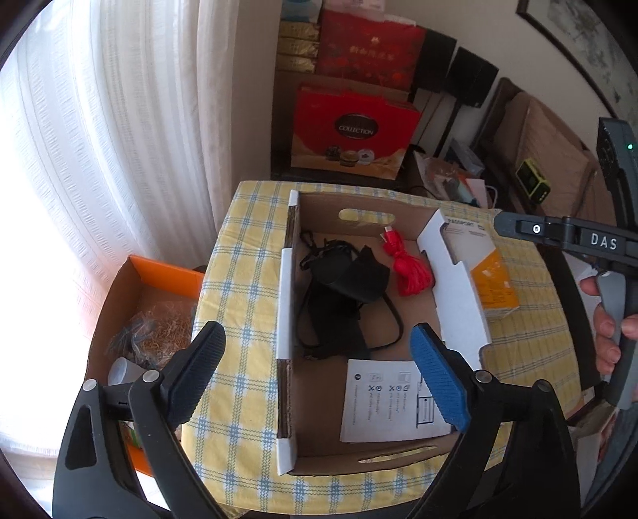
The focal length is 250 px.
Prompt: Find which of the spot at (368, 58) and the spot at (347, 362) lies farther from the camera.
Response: the spot at (368, 58)

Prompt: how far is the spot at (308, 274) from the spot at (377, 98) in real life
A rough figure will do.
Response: around 21 inches

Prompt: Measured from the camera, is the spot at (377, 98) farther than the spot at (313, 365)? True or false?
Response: true

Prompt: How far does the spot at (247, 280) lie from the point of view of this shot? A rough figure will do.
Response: around 10 inches

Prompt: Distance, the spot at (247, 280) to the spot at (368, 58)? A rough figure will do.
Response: around 25 inches

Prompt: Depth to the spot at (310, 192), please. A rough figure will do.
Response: around 10 inches

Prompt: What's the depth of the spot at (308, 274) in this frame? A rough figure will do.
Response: around 10 inches

